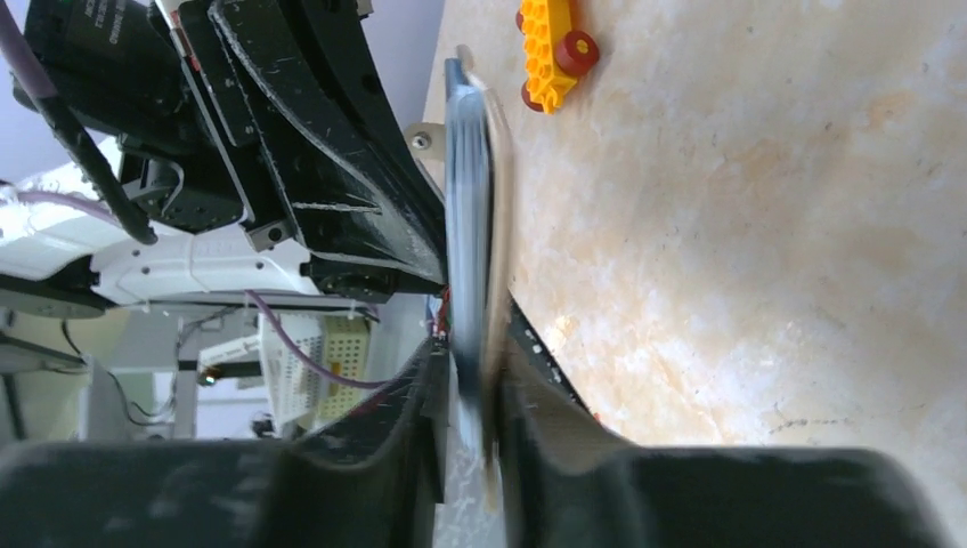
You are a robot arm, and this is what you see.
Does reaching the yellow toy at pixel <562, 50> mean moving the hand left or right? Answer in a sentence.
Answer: From the hand's current position, the yellow toy at pixel <562, 50> is to the right.
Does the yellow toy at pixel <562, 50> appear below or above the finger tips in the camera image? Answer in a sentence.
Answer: The yellow toy at pixel <562, 50> appears above the finger tips in the camera image.
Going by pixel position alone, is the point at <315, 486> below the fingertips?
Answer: Yes.
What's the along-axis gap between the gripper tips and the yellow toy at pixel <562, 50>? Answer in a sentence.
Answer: Along the tool axis, the yellow toy at pixel <562, 50> sits beyond the tool tip by 9.3 in.
